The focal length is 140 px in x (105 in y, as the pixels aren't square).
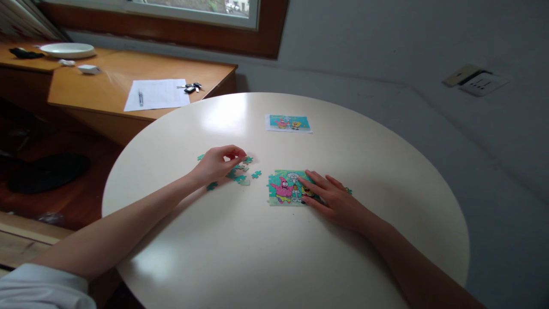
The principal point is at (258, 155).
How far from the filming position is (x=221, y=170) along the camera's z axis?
240 millimetres

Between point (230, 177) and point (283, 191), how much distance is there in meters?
0.12

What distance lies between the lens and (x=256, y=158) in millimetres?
333

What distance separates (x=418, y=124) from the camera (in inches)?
34.97

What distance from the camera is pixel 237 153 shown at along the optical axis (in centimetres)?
27.9

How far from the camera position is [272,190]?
0.28m

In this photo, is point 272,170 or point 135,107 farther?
point 135,107

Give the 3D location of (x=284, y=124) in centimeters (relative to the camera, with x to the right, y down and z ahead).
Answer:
(8.3, -13.3, 43.6)

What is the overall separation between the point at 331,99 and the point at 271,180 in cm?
115.2

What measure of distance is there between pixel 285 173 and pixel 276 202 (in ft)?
0.29

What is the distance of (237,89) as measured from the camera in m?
0.99

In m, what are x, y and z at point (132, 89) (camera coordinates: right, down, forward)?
(-0.488, -0.343, 0.536)

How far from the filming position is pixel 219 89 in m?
0.67

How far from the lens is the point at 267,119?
44.7cm

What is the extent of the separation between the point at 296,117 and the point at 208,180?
39.1 centimetres

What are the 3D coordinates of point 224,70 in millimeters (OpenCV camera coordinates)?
(-190, -629, 763)

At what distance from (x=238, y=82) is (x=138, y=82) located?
0.59 meters

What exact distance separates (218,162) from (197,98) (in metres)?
0.49

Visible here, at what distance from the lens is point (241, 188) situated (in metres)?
0.28
